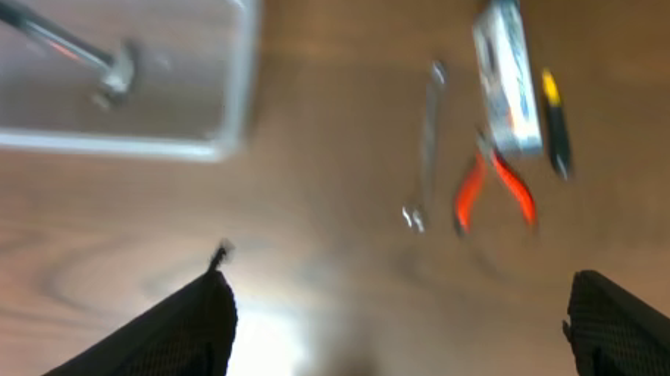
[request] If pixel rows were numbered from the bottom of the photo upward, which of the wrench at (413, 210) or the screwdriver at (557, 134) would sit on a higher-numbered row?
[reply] the screwdriver
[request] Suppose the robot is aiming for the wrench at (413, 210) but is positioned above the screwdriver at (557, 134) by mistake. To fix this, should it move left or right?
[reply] left
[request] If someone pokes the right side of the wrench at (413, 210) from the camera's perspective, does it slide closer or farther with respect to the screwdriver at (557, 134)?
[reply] farther
